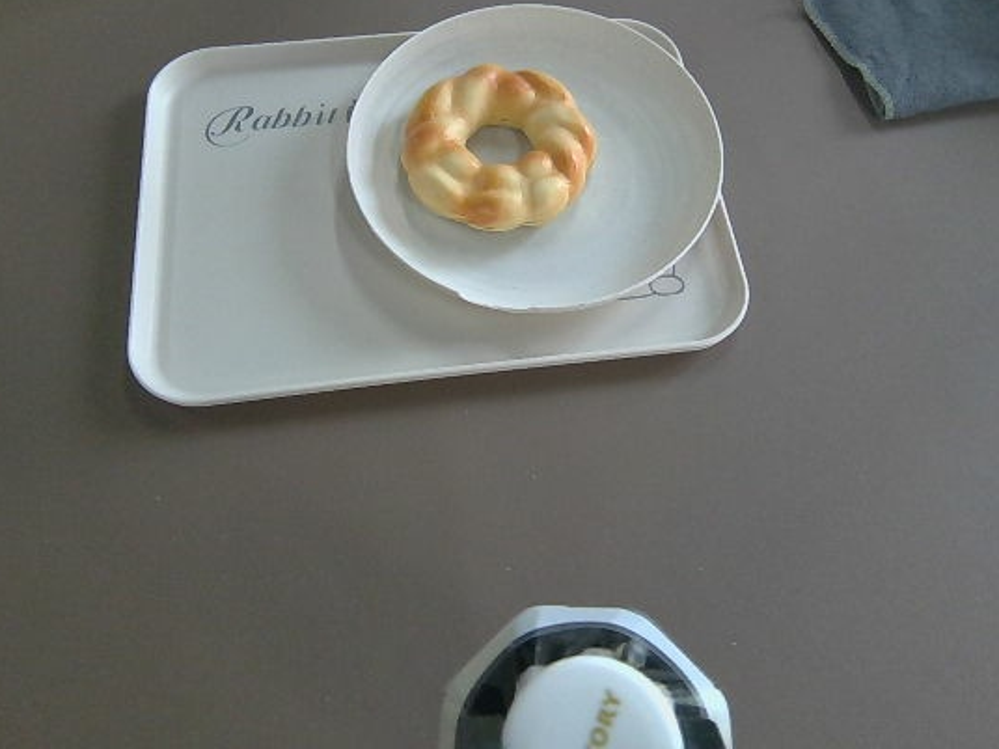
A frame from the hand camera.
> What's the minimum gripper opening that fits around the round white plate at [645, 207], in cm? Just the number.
20.0
